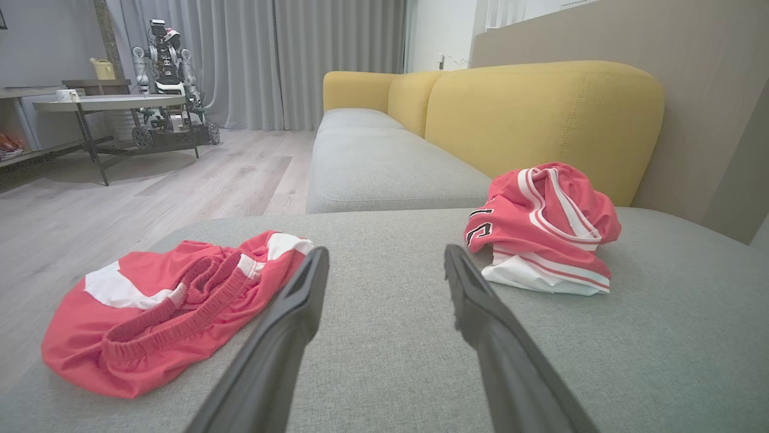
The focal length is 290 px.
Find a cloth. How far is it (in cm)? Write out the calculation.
Pixel: (545, 220)
Opposite edges: (472, 212), (615, 239)
Size in pixels = √((615 − 472)² + (239 − 212)²) = 146 px
Physical size ≈ 17.8 cm
Distance from the camera = focal length × physical size / size in pixels = 290 × 17.8 / 146 = 35.4 cm
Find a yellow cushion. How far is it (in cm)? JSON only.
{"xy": [519, 116], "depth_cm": 83.8}
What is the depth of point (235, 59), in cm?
325.5
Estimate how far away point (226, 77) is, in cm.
331.7
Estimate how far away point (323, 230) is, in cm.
46.4
